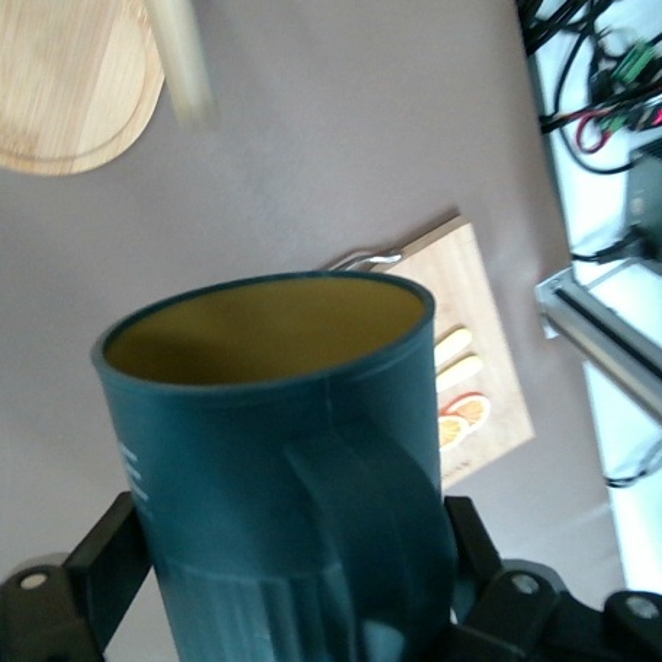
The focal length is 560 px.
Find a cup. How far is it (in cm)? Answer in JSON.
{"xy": [273, 399], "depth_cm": 9.7}
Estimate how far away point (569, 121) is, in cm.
45.0
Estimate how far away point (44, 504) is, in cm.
49.5
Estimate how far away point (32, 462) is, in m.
0.466
